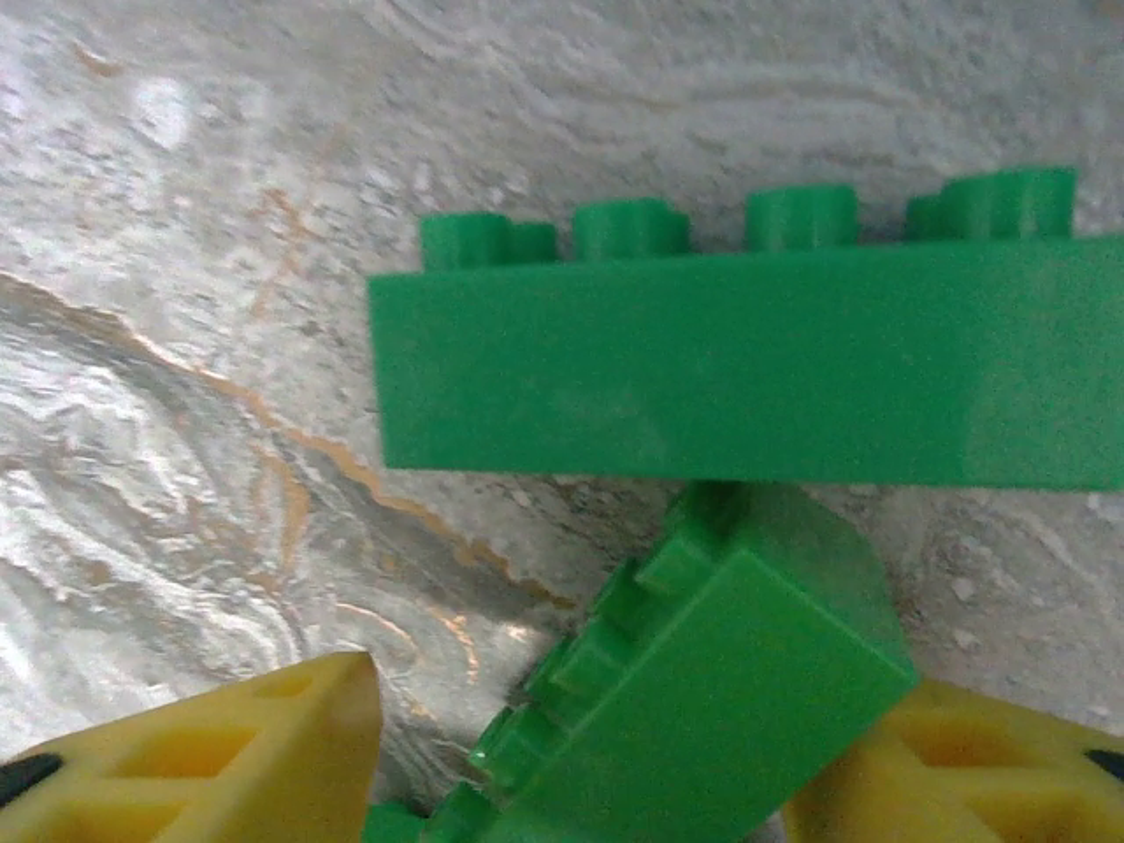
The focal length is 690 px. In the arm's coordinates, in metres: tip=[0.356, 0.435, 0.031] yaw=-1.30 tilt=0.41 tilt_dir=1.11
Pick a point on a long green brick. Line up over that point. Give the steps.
Long green brick: pixel (951, 359)
Where the gripper would land: (572, 681)
Error right in the image ≈ 0.038 m
Error up in the image ≈ 0.047 m
Image right, in the arm's axes = (cos(yaw), sin(yaw)) = (cos(-1.30), sin(-1.30)) = (0.267, -0.964)
Image up, in the arm's axes = (-sin(yaw), cos(yaw)) = (0.964, 0.267)
Move = error right × image right + error up × image up = 0.038 × (0.267, -0.964) + 0.047 × (0.964, 0.267) = (0.055, -0.024) m
New position = tip + move = (0.356, 0.435) + (0.055, -0.024) = (0.411, 0.411) m
Length of the move = √(0.055² + (-0.024)²) = 0.060 m
Lined up before moving (within 0.02 m)? 0.060 ≥ 0.02, so no
